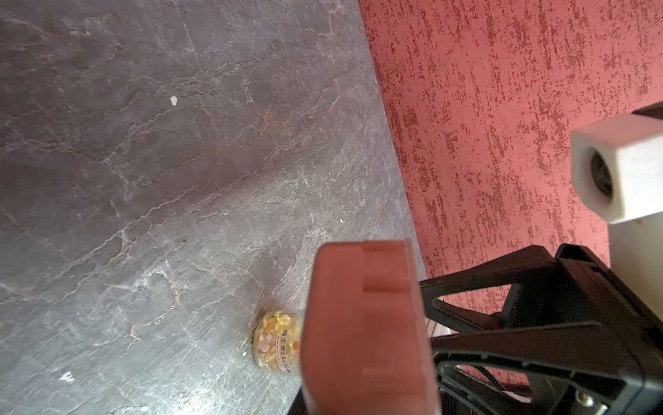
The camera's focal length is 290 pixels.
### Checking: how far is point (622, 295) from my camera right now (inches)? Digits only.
4.7

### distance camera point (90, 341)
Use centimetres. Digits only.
17.8

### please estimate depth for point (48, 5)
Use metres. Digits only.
0.195

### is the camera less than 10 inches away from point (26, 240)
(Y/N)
Y

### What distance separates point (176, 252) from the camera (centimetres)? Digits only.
22.5

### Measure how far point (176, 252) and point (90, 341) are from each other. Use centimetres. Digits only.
6.7

